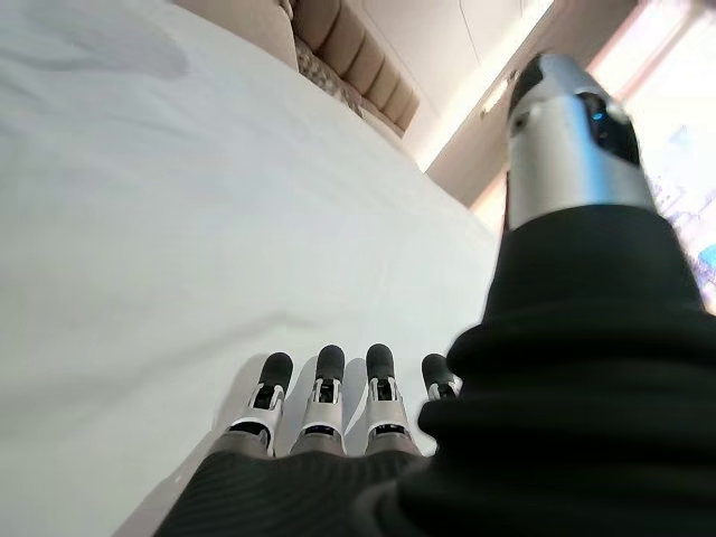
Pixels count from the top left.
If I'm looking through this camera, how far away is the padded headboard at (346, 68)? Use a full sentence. From where the picture was taken, the padded headboard at (346, 68) is about 1.57 m away.
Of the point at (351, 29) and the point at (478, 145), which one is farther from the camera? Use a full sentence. In this photo, of the point at (478, 145) and the point at (351, 29), the more distant one is the point at (478, 145).
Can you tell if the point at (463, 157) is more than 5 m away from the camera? No
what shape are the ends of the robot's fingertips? rounded
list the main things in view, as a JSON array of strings ["robot hand", "white surface", "beige padded furniture", "wall"]
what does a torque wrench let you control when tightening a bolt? the tightening torque
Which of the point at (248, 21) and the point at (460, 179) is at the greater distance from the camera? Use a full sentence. Of the two, the point at (248, 21) and the point at (460, 179), the farther is the point at (460, 179).
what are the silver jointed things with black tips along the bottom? robot hand fingers
